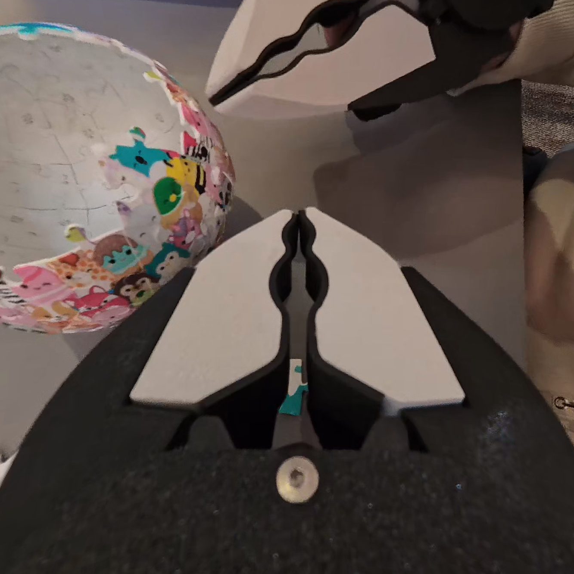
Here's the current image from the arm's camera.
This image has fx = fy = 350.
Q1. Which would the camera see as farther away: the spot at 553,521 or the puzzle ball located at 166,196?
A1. The puzzle ball located at 166,196 sits farther back.

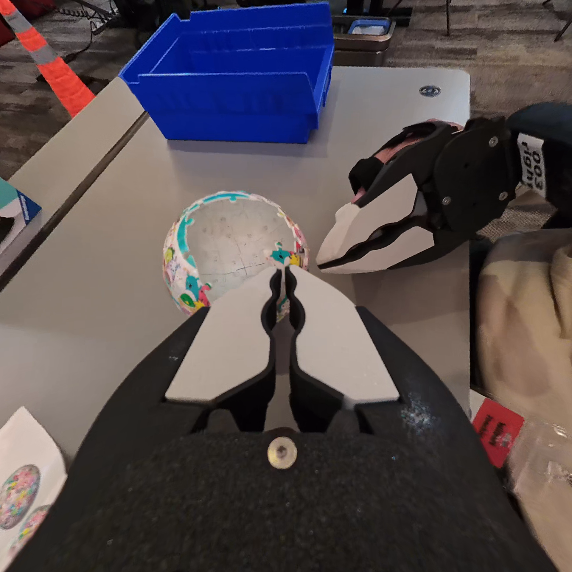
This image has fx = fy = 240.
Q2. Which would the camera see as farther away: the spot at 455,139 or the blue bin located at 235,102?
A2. The blue bin located at 235,102 sits farther back.

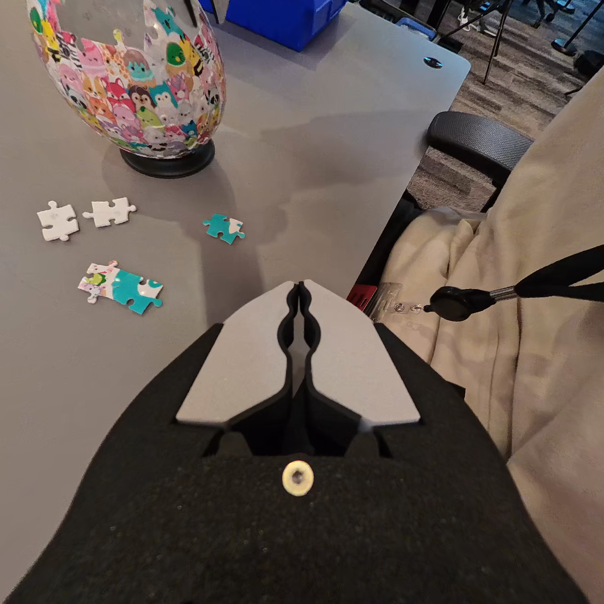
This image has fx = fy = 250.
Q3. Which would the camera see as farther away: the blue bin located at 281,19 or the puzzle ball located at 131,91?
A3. The blue bin sits farther back.

